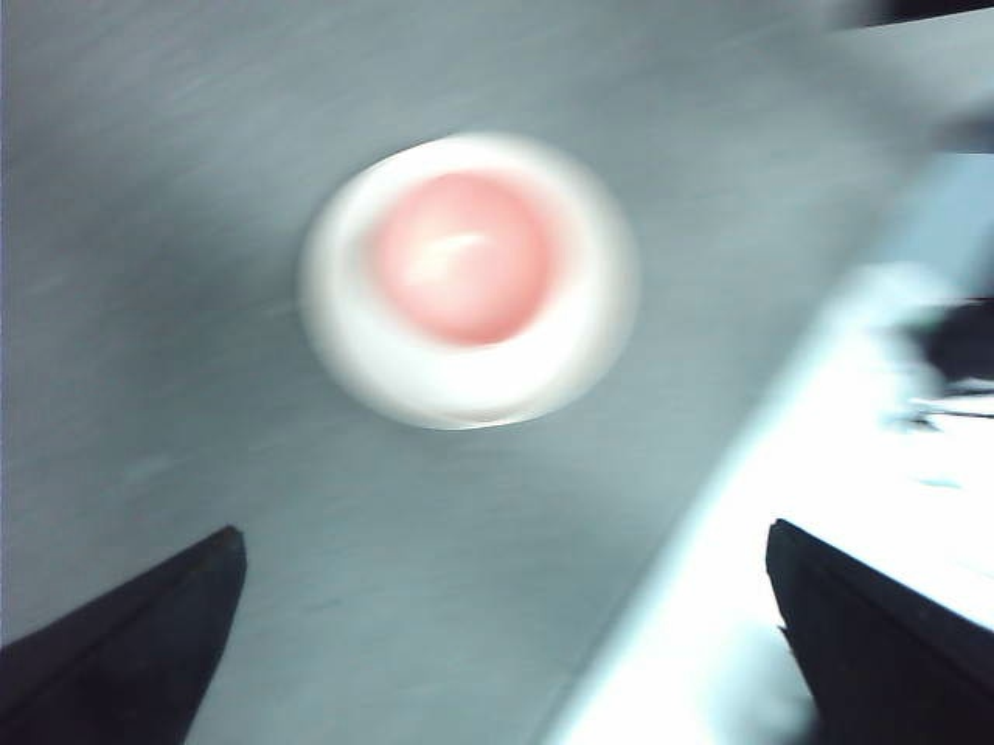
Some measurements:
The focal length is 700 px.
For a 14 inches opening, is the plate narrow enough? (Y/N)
Y
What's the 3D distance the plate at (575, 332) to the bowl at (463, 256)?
3.6 inches
